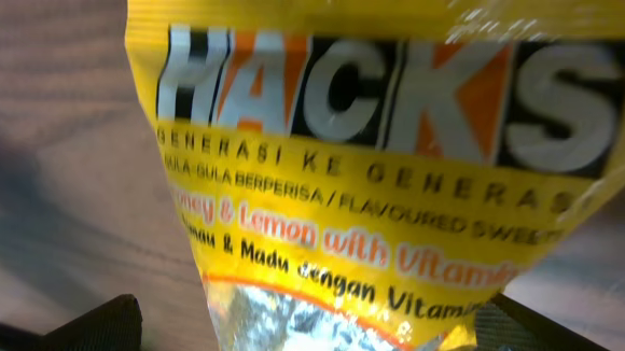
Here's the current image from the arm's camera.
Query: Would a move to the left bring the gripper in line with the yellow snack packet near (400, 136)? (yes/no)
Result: no
